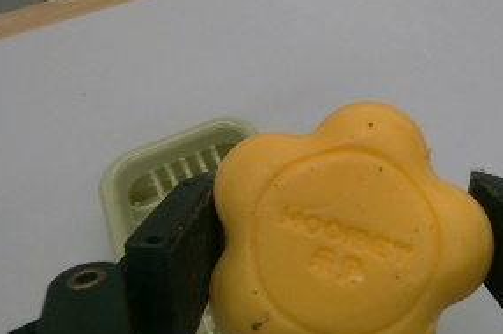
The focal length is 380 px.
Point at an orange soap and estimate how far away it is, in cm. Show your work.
Location: (359, 239)
Opposite edges: (227, 243), (491, 243)
Size in pixels = 491 - 227 = 264 px
Physical size ≈ 5.2 cm
Depth = focal length * physical size / size in pixels = 380 * 5.2 / 264 = 7.5 cm
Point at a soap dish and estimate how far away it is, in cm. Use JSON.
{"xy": [183, 155], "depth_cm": 20.7}
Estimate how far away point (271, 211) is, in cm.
7.3
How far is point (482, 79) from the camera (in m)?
0.264
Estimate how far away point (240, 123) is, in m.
0.206
